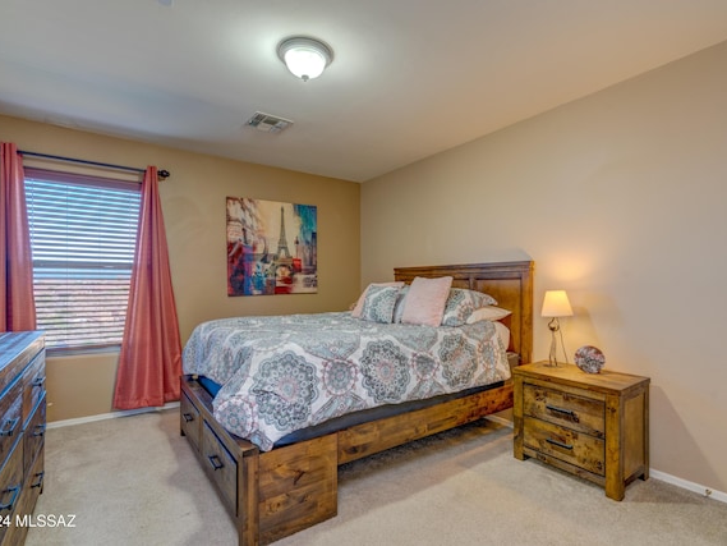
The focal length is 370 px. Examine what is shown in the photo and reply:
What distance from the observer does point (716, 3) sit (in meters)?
1.77

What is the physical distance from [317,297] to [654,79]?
3.72 metres

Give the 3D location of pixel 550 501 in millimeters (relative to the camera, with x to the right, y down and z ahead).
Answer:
(1029, 1259, 2030)

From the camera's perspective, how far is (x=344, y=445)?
6.71 ft

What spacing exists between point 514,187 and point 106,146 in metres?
3.65

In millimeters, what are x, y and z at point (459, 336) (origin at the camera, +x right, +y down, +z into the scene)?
(685, 455, 2645)

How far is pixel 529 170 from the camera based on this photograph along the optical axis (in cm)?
305

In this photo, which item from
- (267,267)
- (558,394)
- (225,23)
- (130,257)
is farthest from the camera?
(267,267)

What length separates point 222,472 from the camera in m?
1.96

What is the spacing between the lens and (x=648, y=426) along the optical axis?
7.52ft

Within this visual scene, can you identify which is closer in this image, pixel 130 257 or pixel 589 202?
pixel 589 202

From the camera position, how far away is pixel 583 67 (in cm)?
231

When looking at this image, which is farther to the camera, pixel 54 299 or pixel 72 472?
pixel 54 299

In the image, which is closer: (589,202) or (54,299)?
(589,202)

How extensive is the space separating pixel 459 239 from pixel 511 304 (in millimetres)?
865

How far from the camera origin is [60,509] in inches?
79.8

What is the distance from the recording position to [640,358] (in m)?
2.37

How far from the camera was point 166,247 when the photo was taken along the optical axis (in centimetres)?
366

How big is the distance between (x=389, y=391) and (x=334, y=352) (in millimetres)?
428

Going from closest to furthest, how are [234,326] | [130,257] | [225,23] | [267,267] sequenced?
[225,23], [234,326], [130,257], [267,267]

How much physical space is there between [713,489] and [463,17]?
2913 mm

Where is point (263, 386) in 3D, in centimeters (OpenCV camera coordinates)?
(-47, 54, 179)

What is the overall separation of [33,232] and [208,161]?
1600mm
